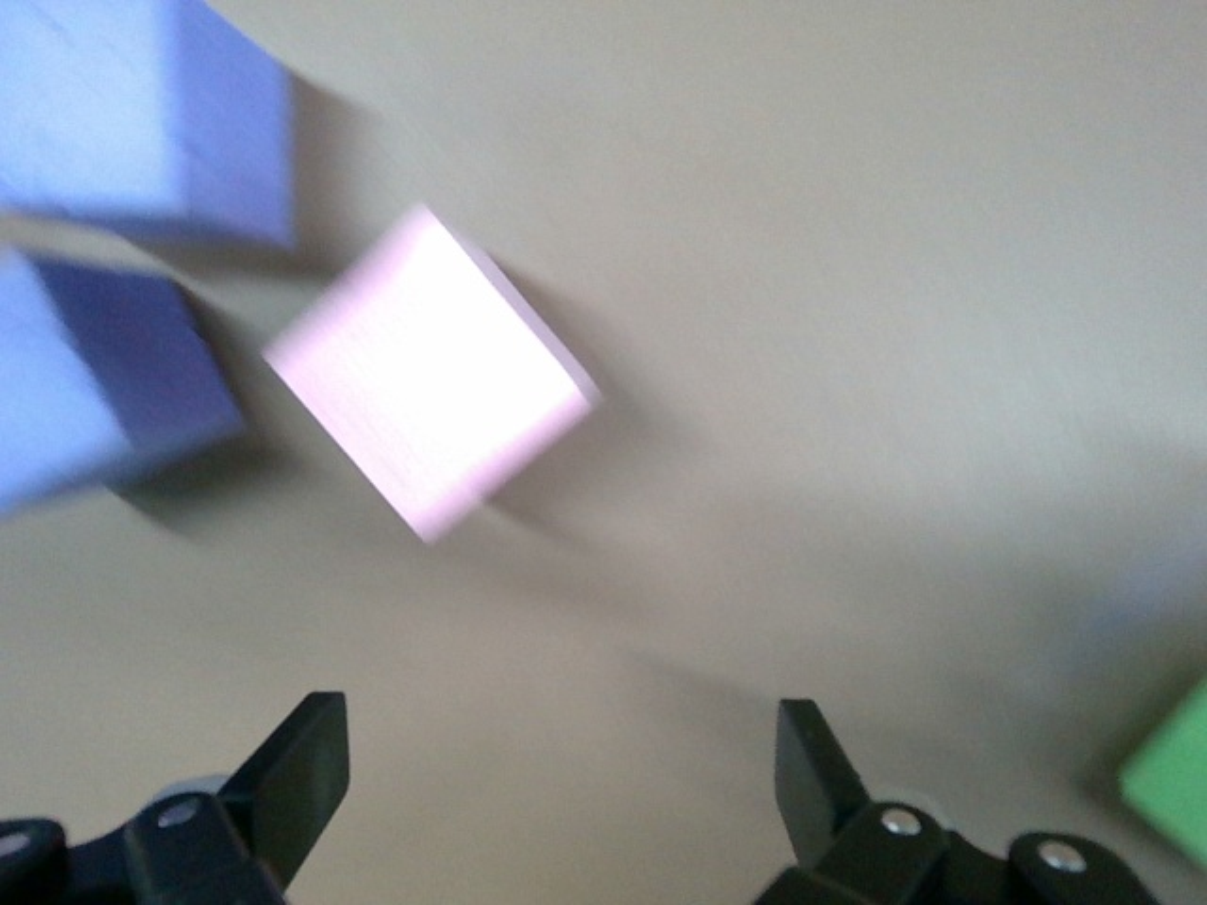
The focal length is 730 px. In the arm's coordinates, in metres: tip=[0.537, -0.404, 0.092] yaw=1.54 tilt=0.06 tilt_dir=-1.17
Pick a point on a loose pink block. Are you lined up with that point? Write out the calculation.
Loose pink block: at (430, 372)
Where the gripper would land: (594, 604)
Error right in the picture: about -0.037 m
Error up in the picture: about 0.082 m
Picture right, in the arm's axes = (cos(yaw), sin(yaw)) = (cos(1.54), sin(1.54)) = (0.031, 1.000)
Picture up, in the arm's axes = (-sin(yaw), cos(yaw)) = (-1.000, 0.031)
Move = error right * picture right + error up * picture up = -0.037 * (0.031, 1.000) + 0.082 * (-1.000, 0.031) = (-0.083, -0.034) m
New position = tip + move = (0.537, -0.404) + (-0.083, -0.034) = (0.454, -0.438) m
Length of the move = sqrt((-0.083)^2 + (-0.034)^2) = 0.090 m
Lined up (within 0.02 m)? 0.090 >= 0.02, so no
